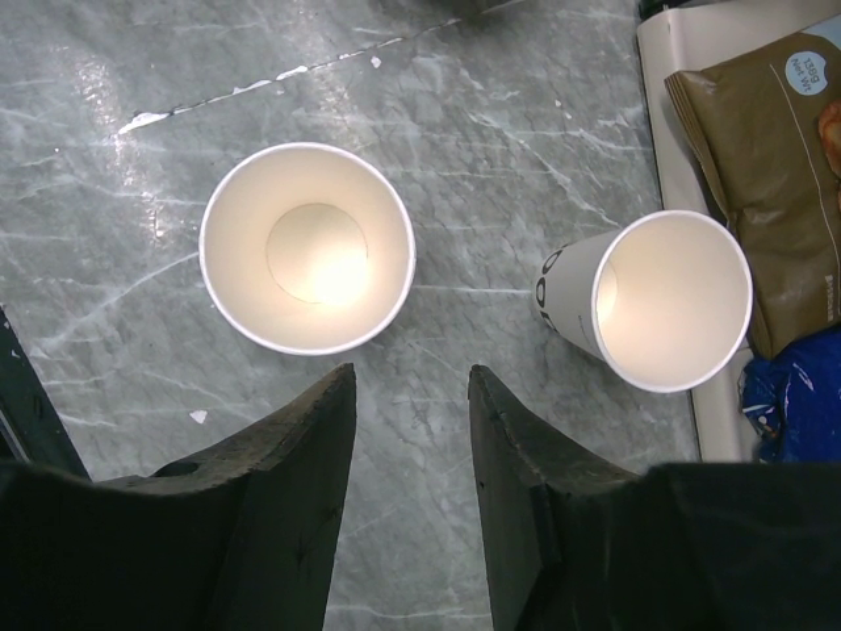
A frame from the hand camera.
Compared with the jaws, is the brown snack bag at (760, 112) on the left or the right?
I'd say right.
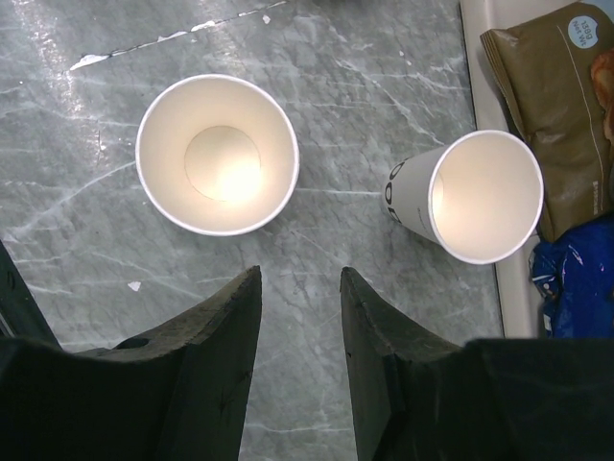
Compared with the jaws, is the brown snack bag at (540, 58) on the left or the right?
I'd say right.
